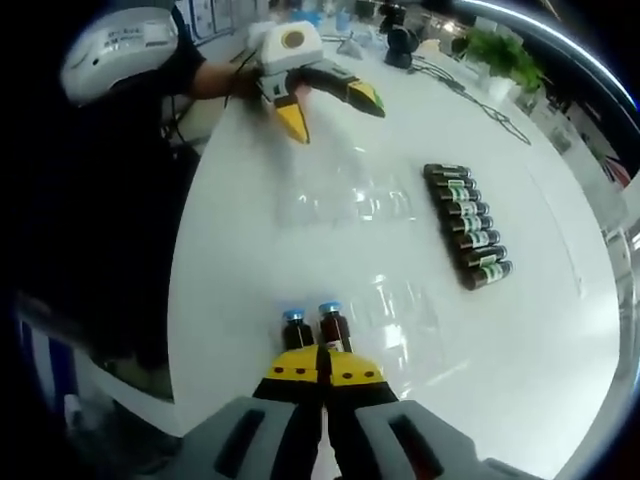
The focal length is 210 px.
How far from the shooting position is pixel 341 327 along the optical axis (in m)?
0.117

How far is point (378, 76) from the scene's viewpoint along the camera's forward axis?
1.217 feet

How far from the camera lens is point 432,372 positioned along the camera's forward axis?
0.132 metres

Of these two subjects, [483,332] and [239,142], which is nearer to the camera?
[483,332]

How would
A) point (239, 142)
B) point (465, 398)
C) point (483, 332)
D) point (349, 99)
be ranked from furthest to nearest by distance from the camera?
point (239, 142), point (349, 99), point (483, 332), point (465, 398)

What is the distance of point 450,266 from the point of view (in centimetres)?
17.4

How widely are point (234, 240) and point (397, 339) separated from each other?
15.7 cm

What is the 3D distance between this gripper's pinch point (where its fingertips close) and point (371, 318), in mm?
30

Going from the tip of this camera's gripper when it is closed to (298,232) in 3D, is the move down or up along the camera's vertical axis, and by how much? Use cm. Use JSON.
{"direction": "up", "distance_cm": 6.7}

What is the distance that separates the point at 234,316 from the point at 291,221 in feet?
0.307

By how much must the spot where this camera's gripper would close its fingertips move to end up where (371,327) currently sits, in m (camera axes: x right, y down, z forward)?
(0.019, 0.005, 0.020)

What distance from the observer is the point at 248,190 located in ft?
0.644

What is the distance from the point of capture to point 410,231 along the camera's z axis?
187mm

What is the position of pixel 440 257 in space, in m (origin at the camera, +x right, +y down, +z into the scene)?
(0.100, 0.011, 0.177)

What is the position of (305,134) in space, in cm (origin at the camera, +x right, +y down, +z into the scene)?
(-2.2, -9.4, 16.2)

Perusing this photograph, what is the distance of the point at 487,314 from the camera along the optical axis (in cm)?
15.4

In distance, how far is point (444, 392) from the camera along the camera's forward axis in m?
0.123

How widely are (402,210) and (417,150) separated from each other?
0.367 ft

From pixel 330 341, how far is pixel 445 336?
0.335 ft

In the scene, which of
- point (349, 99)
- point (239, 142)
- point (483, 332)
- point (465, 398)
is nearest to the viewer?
point (465, 398)

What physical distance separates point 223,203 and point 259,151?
0.265ft

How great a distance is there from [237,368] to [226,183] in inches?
7.02

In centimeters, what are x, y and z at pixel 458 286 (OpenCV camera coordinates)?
(11.5, 3.7, 16.5)

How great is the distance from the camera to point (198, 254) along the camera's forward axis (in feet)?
0.535

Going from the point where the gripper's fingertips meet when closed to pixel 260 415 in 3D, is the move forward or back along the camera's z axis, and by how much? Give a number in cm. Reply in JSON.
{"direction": "back", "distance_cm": 7.9}

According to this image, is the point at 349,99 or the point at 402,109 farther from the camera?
the point at 402,109

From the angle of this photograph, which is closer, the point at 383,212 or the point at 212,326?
the point at 212,326
